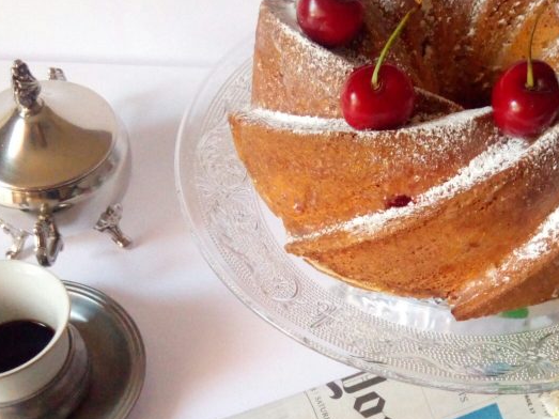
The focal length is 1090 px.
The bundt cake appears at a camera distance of four hundred eighty-three millimetres.
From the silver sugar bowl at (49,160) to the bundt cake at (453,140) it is two hundred twenty-four millimetres.
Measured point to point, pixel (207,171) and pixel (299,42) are one hundred seven millimetres apart.
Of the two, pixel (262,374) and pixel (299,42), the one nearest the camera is pixel (299,42).
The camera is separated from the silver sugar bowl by five hundred seventy-five millimetres.
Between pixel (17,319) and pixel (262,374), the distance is one hundred thirty-one millimetres.
